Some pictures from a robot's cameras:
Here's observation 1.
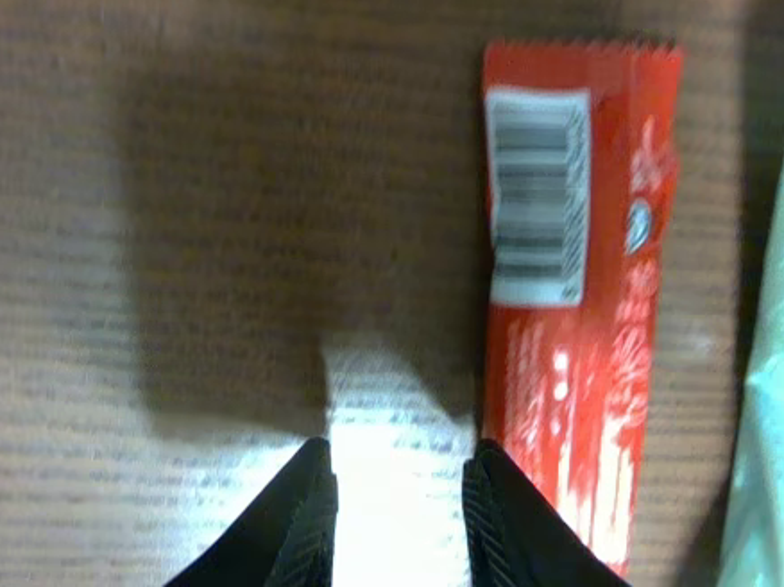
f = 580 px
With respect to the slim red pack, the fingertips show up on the left side of the frame.
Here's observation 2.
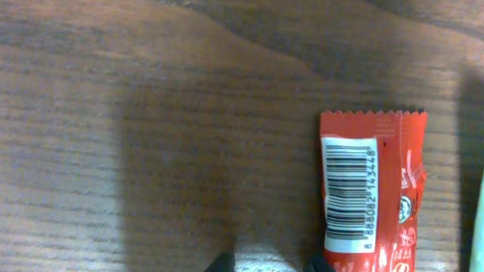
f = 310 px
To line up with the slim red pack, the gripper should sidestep right.
